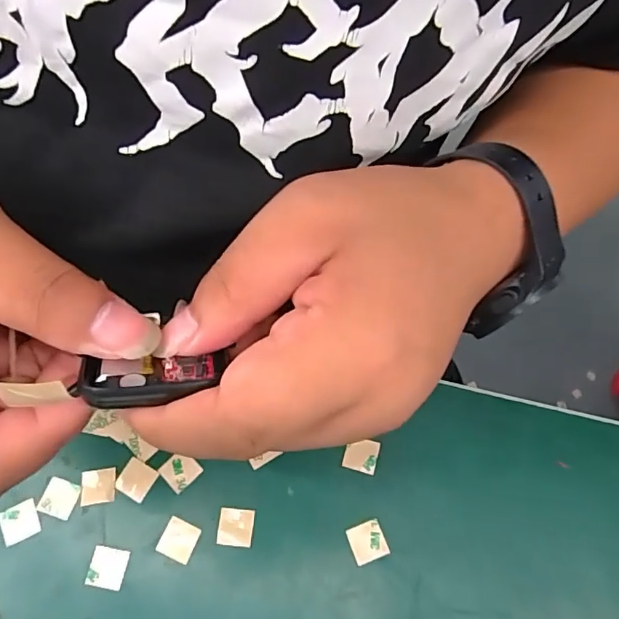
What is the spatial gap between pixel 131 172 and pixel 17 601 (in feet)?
0.619

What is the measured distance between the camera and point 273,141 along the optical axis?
0.210m

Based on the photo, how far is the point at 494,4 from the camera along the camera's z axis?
0.173 meters

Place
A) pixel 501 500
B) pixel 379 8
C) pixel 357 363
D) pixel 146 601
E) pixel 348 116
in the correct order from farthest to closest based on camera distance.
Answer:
pixel 501 500
pixel 146 601
pixel 348 116
pixel 379 8
pixel 357 363

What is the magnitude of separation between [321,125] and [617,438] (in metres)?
0.202

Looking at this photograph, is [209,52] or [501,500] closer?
[209,52]

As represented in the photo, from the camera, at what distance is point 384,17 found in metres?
0.169

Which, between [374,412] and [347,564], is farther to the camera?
[347,564]

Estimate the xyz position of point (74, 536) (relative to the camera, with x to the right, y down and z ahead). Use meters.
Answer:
(-0.104, 0.100, 0.227)

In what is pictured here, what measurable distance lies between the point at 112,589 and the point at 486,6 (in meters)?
0.268

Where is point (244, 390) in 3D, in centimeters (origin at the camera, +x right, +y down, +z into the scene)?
(-1.7, 2.1, 13.5)

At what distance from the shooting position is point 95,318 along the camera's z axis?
0.498ft

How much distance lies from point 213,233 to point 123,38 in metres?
0.085

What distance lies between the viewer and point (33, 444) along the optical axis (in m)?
0.144

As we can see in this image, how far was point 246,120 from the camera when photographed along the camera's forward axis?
0.202 meters

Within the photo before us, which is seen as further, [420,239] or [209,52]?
[209,52]

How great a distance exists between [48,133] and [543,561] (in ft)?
0.929

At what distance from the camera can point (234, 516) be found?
0.231 meters

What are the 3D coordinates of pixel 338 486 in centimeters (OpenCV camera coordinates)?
(1.3, 8.2, 23.8)

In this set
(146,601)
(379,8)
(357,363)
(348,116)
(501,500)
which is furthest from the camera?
(501,500)

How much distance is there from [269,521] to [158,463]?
0.190ft

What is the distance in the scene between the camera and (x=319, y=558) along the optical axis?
226 mm

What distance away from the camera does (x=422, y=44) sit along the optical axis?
17.8 cm
